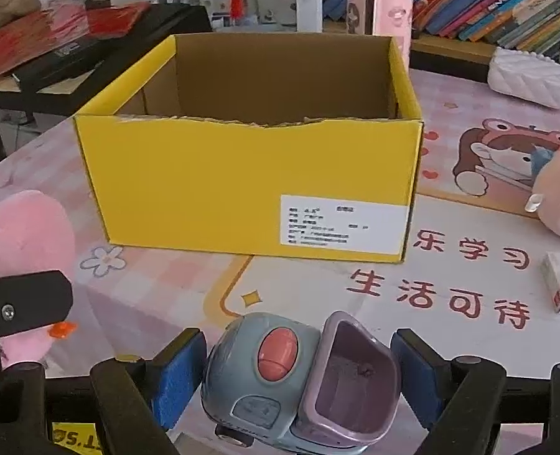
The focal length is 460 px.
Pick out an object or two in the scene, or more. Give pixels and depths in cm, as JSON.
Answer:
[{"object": "open yellow box", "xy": [250, 181], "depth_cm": 30.9}, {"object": "little gray toy truck", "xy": [301, 383], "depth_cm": 10.8}, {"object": "pink table", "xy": [498, 312], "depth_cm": 29.8}]

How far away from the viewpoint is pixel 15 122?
4.465 feet

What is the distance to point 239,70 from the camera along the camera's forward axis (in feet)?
1.539

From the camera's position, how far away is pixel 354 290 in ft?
1.064

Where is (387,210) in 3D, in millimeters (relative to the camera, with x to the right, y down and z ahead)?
(75, -12, 317)

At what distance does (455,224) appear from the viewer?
14.90 inches

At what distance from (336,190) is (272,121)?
0.712ft

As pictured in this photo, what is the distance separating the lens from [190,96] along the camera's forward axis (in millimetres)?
485

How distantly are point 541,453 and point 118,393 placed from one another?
72 millimetres

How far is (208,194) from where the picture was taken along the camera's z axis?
12.43 inches

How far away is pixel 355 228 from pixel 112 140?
17.9 cm

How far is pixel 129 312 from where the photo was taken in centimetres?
32.1

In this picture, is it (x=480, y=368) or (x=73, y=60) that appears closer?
(x=480, y=368)

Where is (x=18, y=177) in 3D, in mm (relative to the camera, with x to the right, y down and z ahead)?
(-299, -57, 470)

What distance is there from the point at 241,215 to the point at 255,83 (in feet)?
0.681

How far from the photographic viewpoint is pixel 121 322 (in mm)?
332

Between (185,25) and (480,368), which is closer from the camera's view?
(480,368)

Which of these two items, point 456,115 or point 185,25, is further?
point 185,25
